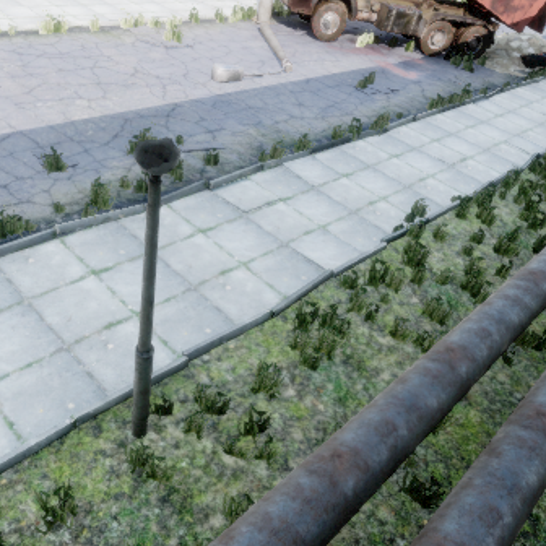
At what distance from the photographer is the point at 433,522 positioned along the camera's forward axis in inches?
166

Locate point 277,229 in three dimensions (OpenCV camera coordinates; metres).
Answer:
(0.05, -0.74, 9.12)

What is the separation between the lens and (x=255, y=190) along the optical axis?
9.96 meters

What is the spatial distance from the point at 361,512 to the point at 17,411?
3783 millimetres

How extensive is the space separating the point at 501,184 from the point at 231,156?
6266 mm

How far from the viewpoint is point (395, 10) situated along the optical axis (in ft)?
61.8

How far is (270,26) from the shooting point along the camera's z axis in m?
19.4

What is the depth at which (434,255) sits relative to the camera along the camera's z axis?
9484 millimetres

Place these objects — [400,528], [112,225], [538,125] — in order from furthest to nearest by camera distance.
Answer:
[538,125] → [112,225] → [400,528]

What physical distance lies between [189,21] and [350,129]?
8865 millimetres

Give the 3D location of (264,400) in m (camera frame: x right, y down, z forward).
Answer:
(-0.12, 1.54, 6.21)

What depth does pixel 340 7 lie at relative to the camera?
60.9 ft

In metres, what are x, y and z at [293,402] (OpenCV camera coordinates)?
(0.23, 1.57, 6.29)

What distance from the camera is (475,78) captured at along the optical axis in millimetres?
19125

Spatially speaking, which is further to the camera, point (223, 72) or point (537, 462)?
point (223, 72)

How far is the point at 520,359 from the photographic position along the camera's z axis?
25.4 ft

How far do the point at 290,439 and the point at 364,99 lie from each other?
11892 millimetres

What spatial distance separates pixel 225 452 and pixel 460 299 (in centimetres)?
493

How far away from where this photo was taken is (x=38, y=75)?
40.0 feet

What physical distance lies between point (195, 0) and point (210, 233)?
615 inches

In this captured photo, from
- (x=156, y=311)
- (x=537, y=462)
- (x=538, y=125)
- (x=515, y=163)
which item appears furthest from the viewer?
(x=538, y=125)

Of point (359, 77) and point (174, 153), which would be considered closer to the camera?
point (174, 153)

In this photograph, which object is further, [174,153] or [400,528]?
[400,528]
